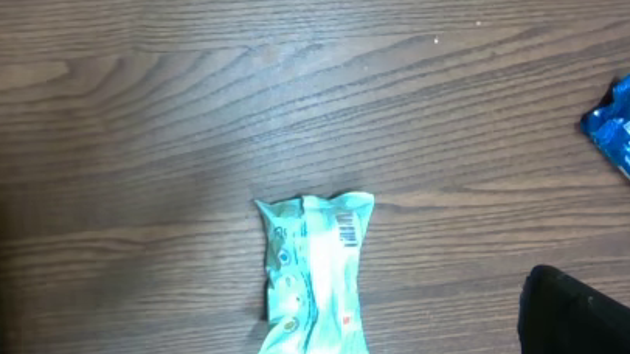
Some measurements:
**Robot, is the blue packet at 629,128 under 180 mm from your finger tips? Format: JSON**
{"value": false}

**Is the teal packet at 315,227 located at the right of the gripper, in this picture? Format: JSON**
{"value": true}

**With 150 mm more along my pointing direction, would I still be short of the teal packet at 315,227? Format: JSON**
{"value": true}

